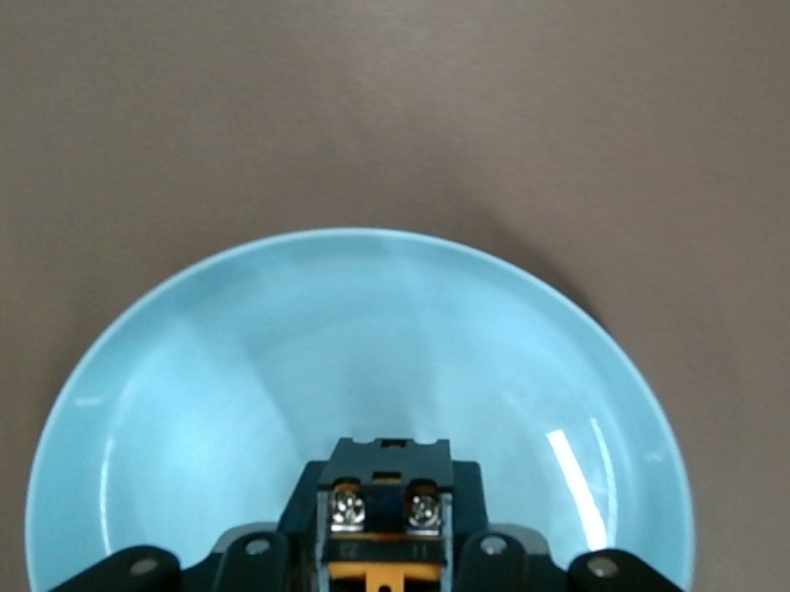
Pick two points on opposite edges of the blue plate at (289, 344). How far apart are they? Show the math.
Physical size: about 16.3 cm
Edges: (52, 412), (657, 406)
Apparent size = sqrt((657 - 52)^2 + (412 - 406)^2) = 605 px
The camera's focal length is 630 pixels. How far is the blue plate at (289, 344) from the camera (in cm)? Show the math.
Distance = focal length * physical size / apparent size = 630 * 16.3 / 605 = 17.0 cm
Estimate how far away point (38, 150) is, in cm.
17.6
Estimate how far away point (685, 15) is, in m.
0.170
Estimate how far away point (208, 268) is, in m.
0.167
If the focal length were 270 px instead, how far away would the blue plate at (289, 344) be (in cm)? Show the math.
Distance = focal length * physical size / apparent size = 270 * 16.3 / 605 = 7.3 cm
